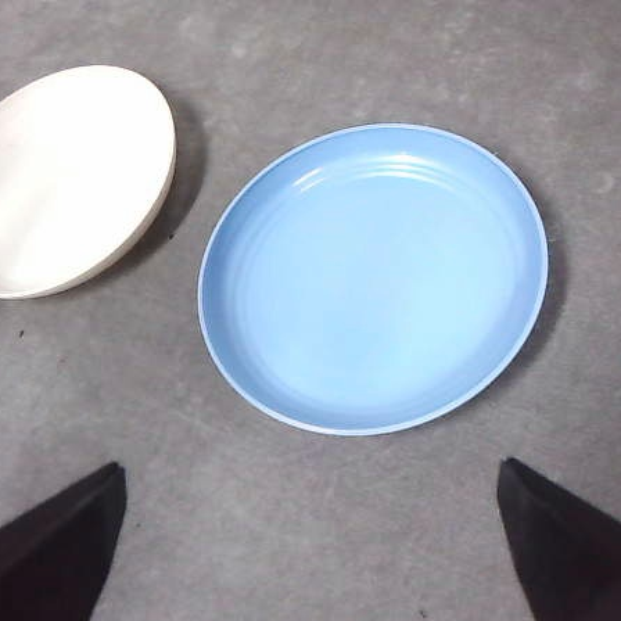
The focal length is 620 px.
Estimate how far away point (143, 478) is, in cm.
36.5
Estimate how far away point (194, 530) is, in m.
0.345
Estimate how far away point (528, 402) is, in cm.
32.7
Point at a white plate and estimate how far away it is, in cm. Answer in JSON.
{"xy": [51, 180], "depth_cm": 47.8}
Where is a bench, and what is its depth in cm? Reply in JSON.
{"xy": [302, 527], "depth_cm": 33.0}
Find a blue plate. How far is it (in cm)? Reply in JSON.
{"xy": [373, 276], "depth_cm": 37.3}
